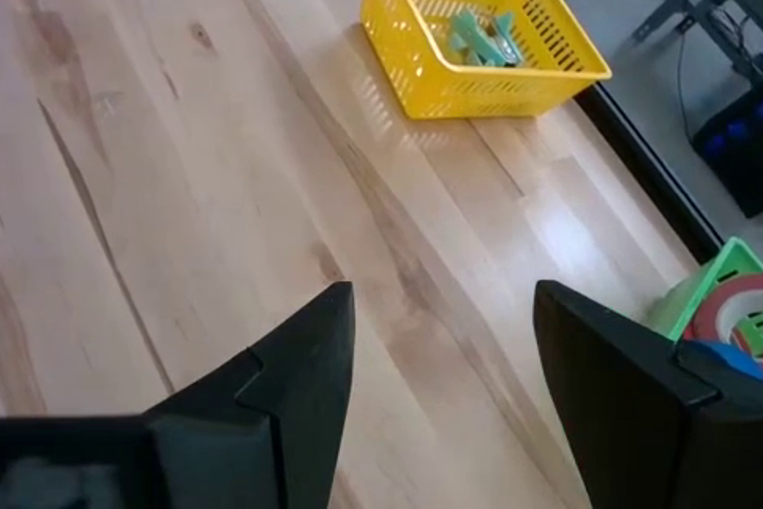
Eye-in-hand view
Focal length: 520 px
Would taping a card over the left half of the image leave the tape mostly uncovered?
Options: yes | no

yes

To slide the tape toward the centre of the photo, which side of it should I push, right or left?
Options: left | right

right

